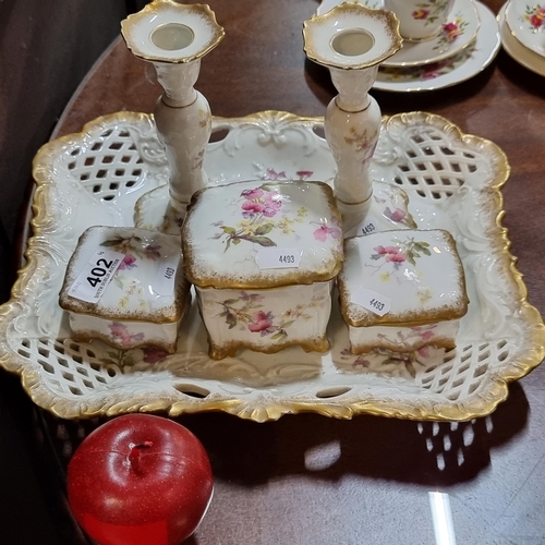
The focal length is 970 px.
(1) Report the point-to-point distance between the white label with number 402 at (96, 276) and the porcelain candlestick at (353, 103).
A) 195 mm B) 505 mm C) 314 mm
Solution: A
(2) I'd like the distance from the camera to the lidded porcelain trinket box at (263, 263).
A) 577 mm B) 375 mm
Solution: A
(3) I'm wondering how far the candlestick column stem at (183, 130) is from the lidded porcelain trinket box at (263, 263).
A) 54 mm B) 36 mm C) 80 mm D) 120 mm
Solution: D
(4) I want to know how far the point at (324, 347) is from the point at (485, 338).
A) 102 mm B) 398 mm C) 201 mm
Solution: A
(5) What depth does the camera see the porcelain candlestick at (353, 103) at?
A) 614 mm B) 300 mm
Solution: A
